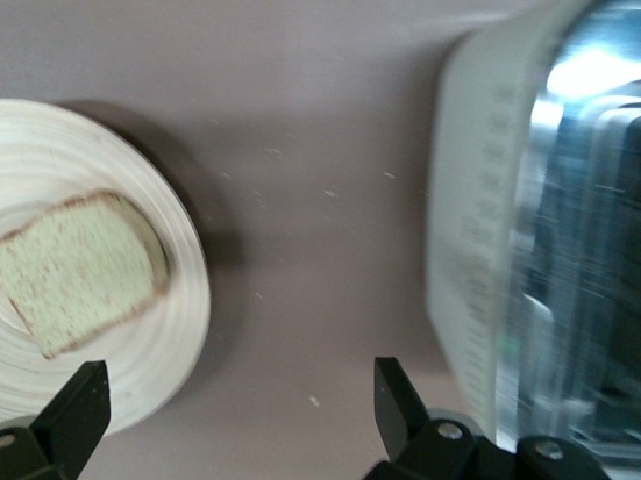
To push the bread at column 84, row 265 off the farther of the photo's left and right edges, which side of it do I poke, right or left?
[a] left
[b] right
a
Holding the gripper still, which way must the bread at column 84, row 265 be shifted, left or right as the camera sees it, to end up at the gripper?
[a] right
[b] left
a
